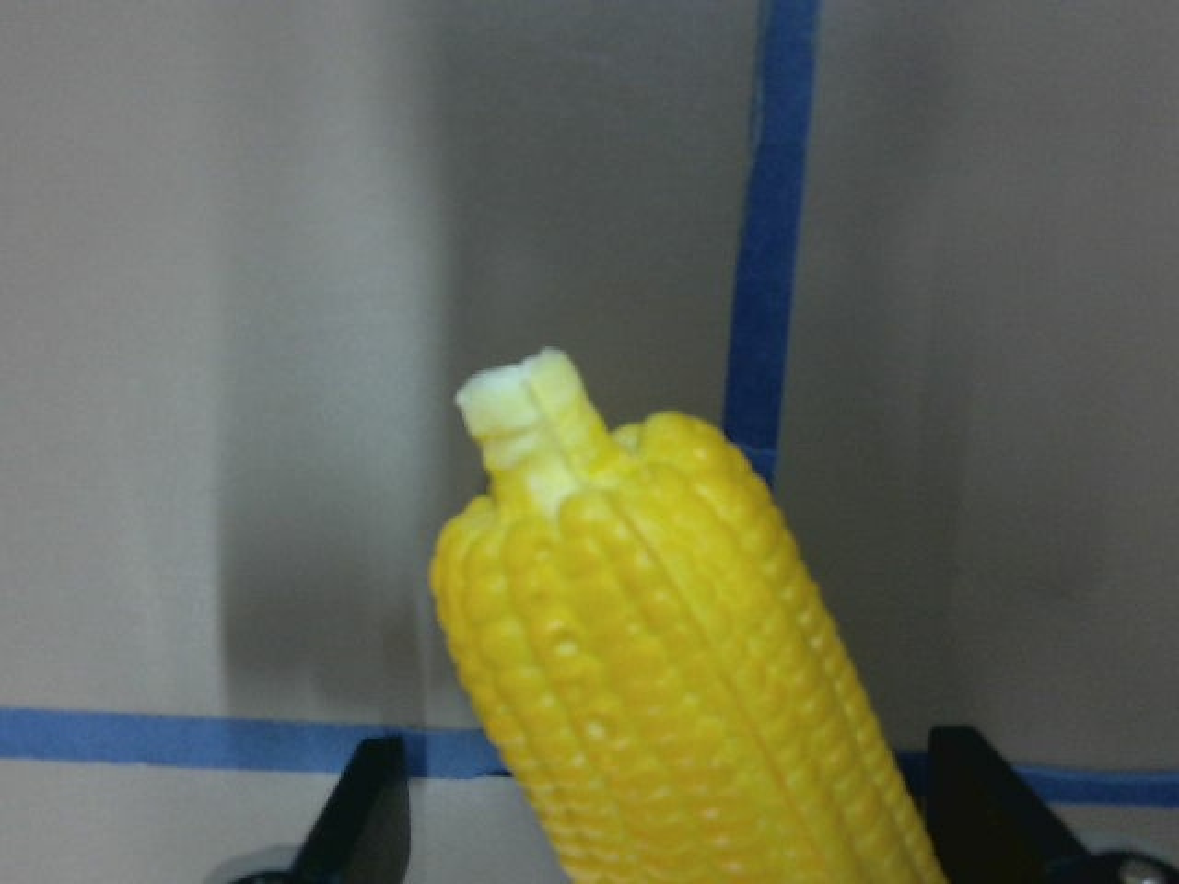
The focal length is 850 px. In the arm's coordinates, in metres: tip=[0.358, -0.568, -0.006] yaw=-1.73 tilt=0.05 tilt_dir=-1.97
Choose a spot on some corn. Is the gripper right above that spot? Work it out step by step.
Corn: pixel (656, 673)
Going straight down, the gripper lands at: (659, 744)
Gap right in the image ≈ -0.006 m
Gap up in the image ≈ 0.035 m
Image right, in the arm's axes = (cos(yaw), sin(yaw)) = (cos(-1.73), sin(-1.73)) = (-0.159, -0.987)
Image up, in the arm's axes = (-sin(yaw), cos(yaw)) = (0.987, -0.159)
Move = gap right * image right + gap up * image up = -0.006 * (-0.159, -0.987) + 0.035 * (0.987, -0.159) = (0.035, 0.000) m
New position = tip + move = (0.358, -0.568) + (0.035, 0.000) = (0.393, -0.568) m
Distance to move = sqrt(0.035^2 + 0.000^2) = 0.035 m
Lined up (within 0.02 m)? 0.035 >= 0.02, so no
